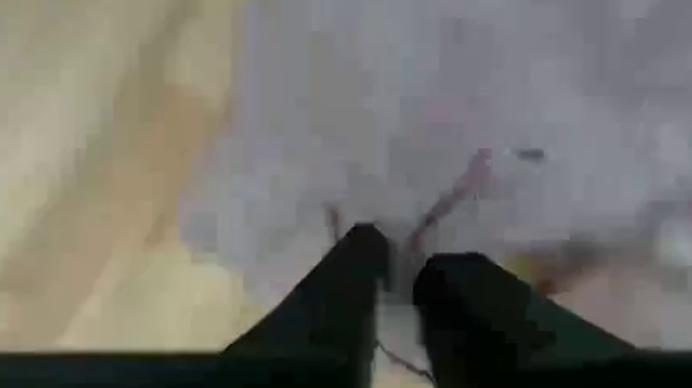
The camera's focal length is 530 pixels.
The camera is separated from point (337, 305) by 70 mm.
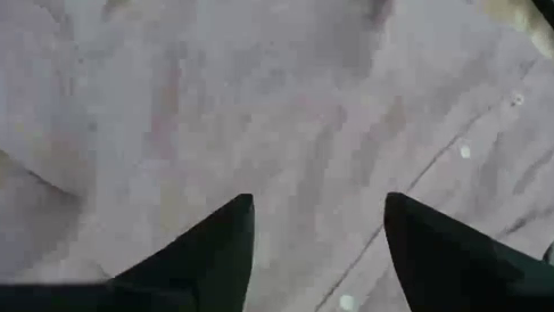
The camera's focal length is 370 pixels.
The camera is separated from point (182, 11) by 278 mm.
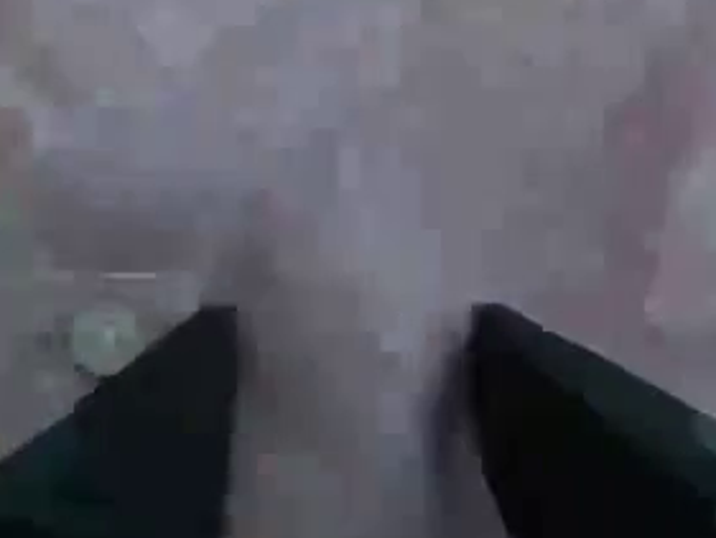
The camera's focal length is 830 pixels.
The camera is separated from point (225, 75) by 100 mm.
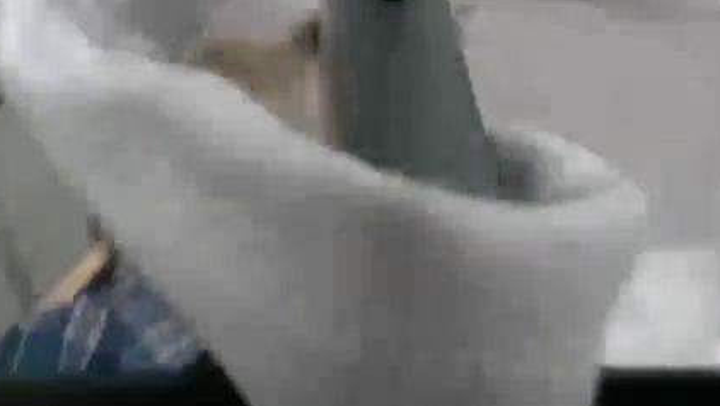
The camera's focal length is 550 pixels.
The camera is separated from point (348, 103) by 89 mm.
